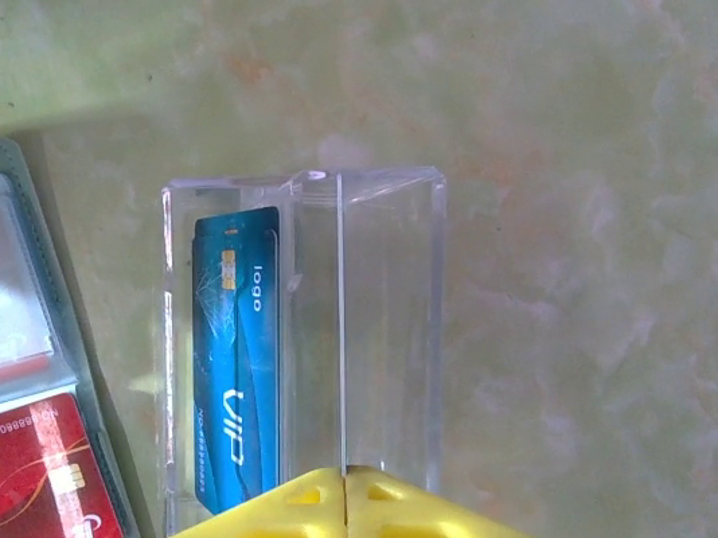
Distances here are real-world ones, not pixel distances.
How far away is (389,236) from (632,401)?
4.02 inches

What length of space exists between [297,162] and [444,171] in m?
0.05

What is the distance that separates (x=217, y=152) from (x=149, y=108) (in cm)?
2.7

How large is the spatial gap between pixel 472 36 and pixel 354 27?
40 mm

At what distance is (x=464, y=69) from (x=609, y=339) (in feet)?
0.34

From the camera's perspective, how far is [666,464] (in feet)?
0.60

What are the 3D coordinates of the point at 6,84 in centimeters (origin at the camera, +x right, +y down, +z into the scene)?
(-11.9, -6.2, 17.1)

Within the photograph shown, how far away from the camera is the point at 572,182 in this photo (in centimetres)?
18.1

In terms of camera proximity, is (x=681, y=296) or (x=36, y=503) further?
(x=681, y=296)

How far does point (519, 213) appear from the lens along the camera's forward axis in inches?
7.10

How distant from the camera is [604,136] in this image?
182 mm

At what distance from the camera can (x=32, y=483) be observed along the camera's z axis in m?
0.16

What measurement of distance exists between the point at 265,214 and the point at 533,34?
0.363ft

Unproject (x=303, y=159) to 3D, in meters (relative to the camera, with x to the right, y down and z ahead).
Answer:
(-0.019, -0.037, 0.176)

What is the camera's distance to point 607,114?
18.2cm

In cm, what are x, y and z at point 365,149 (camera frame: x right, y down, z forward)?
(0.2, -4.0, 17.7)

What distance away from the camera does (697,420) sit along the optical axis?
0.18m

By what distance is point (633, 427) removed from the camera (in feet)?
0.60

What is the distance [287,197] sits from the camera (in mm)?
176
